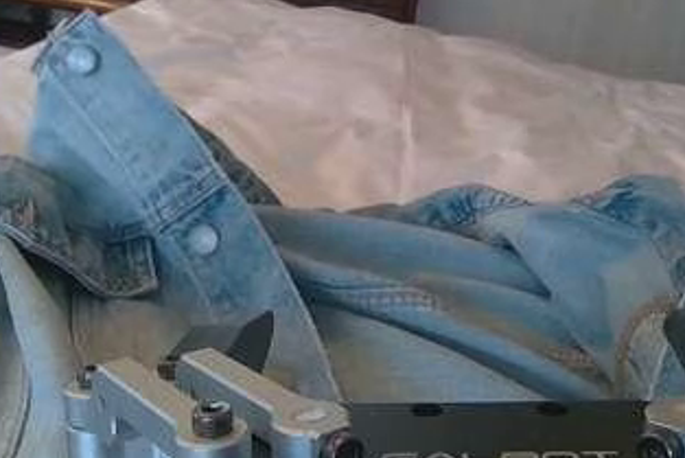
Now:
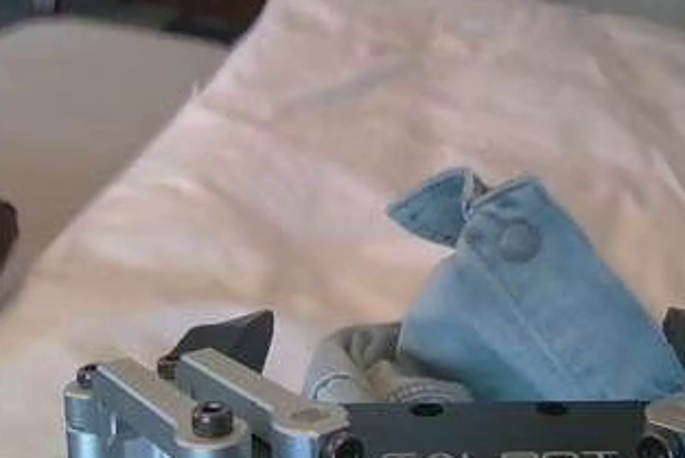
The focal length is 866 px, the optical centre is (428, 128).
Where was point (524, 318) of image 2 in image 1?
[95, 121]
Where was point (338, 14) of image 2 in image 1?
[172, 15]
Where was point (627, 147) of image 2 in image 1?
[383, 107]
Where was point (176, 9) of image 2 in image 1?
hidden
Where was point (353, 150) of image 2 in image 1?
hidden
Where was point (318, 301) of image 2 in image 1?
hidden
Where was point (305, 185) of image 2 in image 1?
hidden
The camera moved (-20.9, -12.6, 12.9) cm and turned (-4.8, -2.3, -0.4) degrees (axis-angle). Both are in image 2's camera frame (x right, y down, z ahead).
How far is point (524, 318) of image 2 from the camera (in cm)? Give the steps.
In image 1: (95, 121)
Lens distortion: small
Corrected for the turn = (95, 121) rotated by (4.8, 2.3, 0.4) degrees = (133, 47)
Parallax in x = 133 - 524 = -391 px
Pixels from centre = 133 - 428 = -295 px
Depth = (focal length * move right - pixels from centre * move ahead) / parallax = (866 * (-20.9) - (-295) * 12.9) / (-391) = (-18099.4 - (-3805.5)) / (-391) = -14293.9 / (-391) = 36.6 cm
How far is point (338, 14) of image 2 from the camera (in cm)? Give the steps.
In image 1: (172, 15)
Lens distortion: small
Corrected for the turn = (172, 15) rotated by (4.8, 2.3, 0.4) degrees = (207, -60)
Parallax in x = 207 - 338 = -131 px
Pixels from centre = 207 - 428 = -221 px
Depth = (focal length * move right - pixels from centre * move ahead) / parallax = (866 * (-20.9) - (-221) * 12.9) / (-131) = (-18099.4 - (-2850.9)) / (-131) = -15248.5 / (-131) = 116.4 cm
